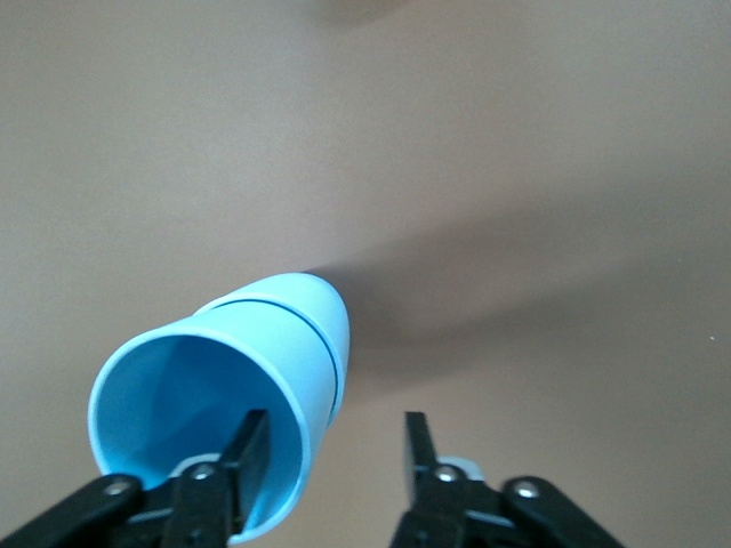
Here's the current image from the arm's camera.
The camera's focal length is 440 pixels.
The gap from the gripper tips to the light blue cup is around 4.7 cm.
